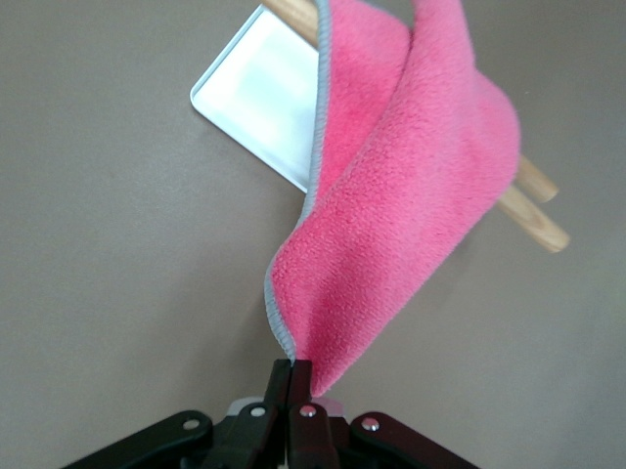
Input: Camera-to-point (431, 391) range? Answer in a sentence.
Output: The camera sees point (431, 391) at a depth of 0.338 metres.
Input: Give a pixel on any rods, and its distance along the optical axis in m.
Output: (536, 223), 0.212 metres
